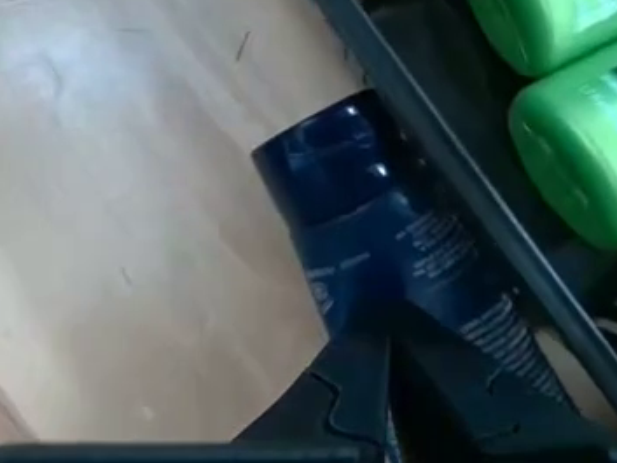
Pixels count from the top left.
deeper of the spot at pixel (324,219) and the spot at pixel (191,294):
spot at pixel (191,294)
range to the spot at pixel (56,82) (cm):
12.1
the spot at pixel (147,350) distance from viewpoint (cm):
11.9
the spot at pixel (151,407) depth estimate (cm):
11.8
the spot at pixel (156,360) camera depth (cm):
11.9
